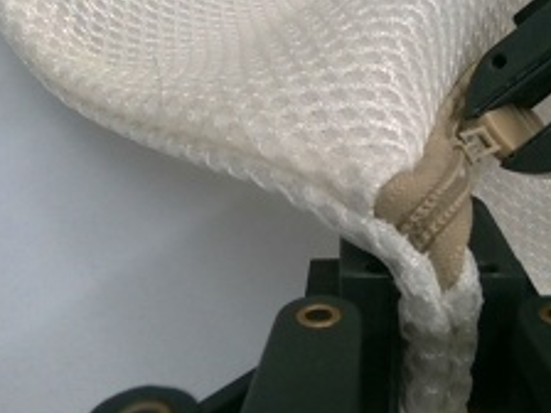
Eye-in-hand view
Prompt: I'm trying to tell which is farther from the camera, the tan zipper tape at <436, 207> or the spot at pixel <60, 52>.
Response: spot at pixel <60, 52>

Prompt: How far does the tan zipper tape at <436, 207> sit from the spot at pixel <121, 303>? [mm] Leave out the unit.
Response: 71

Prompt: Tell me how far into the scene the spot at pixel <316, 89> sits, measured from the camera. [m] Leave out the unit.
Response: 0.089

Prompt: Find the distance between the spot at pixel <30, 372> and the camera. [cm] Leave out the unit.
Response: 10.6

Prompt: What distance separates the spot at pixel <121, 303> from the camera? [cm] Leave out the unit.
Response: 11.5

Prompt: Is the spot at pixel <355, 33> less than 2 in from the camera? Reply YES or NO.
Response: NO

